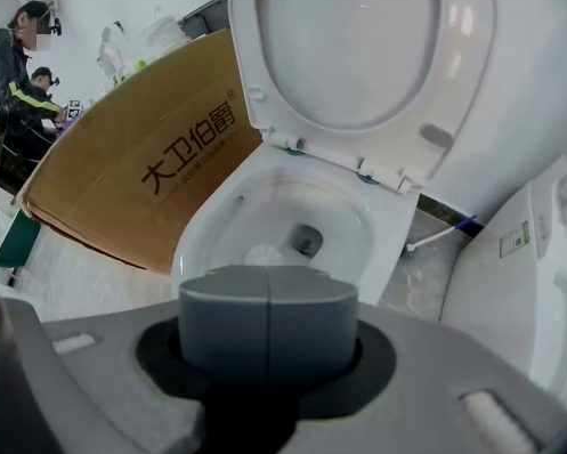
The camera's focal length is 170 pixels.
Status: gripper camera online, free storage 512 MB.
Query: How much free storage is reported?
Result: The reported free storage is 512 MB.
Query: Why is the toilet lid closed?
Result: The toilet lid isn't closed; it is raised.
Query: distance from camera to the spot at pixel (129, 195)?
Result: 334 mm.
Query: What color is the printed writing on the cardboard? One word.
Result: Black
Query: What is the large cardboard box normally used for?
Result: Packing and shipping goods
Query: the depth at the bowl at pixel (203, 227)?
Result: 326 mm.
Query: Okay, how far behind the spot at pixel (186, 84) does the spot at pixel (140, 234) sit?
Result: 105 mm.
